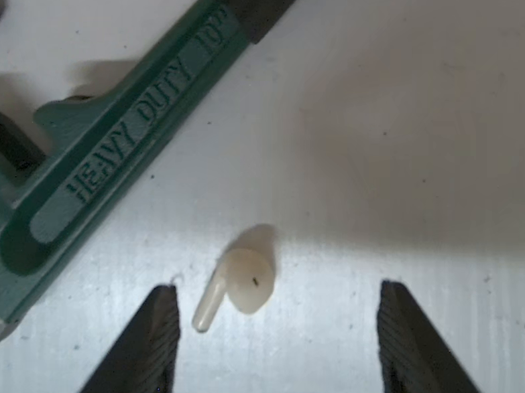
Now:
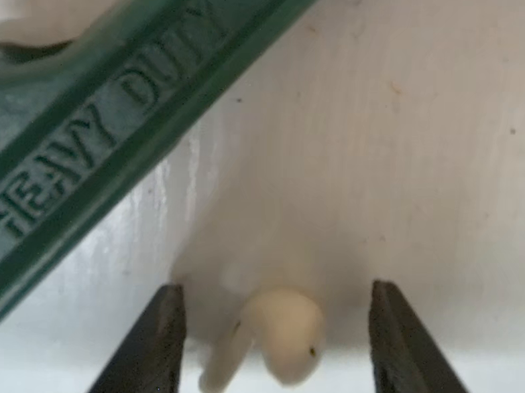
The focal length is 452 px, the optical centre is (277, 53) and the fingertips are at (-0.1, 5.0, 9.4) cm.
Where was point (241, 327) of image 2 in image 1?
[217, 274]
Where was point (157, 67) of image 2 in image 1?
[155, 99]
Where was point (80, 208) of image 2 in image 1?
[115, 182]
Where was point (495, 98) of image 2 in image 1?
[367, 112]
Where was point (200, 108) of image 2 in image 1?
[178, 120]
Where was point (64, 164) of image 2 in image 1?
[107, 157]
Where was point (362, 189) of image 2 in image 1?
[290, 178]
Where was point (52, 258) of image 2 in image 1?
[99, 211]
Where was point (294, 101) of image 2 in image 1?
[242, 121]
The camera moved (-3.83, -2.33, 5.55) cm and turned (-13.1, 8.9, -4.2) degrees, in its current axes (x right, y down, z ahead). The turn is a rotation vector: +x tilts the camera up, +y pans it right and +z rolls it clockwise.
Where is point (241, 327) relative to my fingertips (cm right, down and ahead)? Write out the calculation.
In image 1: (217, 274)
Lens distortion: small
Corrected for the turn = (217, 274) rotated by (13.1, -8.9, 4.2) degrees = (139, 155)
Parallax in y = 155 - 327 = -172 px
Pixels from centre = 155 - 53 = 102 px
Depth = (focal length · move down - pixels from centre · move ahead) / parallax = (452 · (-2.33) - 102 · 5.55) / (-172) = (-1053.16 - 566.1) / (-172) = -1619.26 / (-172) = 9.4 cm
Right of the camera ≈ -0.8 cm
Down from the camera ≈ 5.4 cm
Offset = (right, down, depth) - fingertips = (-0.8, 5.4, 9.4) - (-0.1, 5.0, 9.4) = (-0.7, 0.4, 0.0) cm
Between the fingers? yes
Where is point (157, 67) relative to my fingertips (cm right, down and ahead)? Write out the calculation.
In image 1: (155, 99)
Lens distortion: small
Corrected for the turn = (155, 99) rotated by (13.1, -8.9, 4.2) degrees = (75, -18)
Parallax in y = -18 - 67 = -85 px
Pixels from centre = -18 - 53 = -71 px
Depth = (focal length · move down - pixels from centre · move ahead) / parallax = (452 · (-2.33) - (-71) · 5.55) / (-85) = (-1053.16 - (-394.05)) / (-85) = -659.11 / (-85) = 7.8 cm
Right of the camera = (x - centre x) · depth / focal length = (157 - 277) · 7.8 / 452 = -2.1 cm
Down from the camera = (y - centre y) · depth / focal length = (67 - 53) · 7.8 / 452 = 0.2 cm
Offset = (right, down, depth) - fingertips = (-2.1, 0.2, 7.8) - (-0.1, 5.0, 9.4) = (-2.0, -4.8, -1.6) cm
Between the fingers? no
